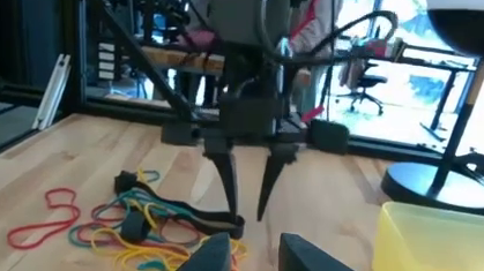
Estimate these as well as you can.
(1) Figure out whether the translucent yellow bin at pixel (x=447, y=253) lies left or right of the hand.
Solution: right
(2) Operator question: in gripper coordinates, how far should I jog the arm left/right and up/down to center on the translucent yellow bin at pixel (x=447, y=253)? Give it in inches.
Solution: Go 8.8 inches to the right and 5.8 inches down.
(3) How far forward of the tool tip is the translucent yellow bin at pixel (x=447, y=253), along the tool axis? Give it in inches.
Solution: Still 9.9 inches.
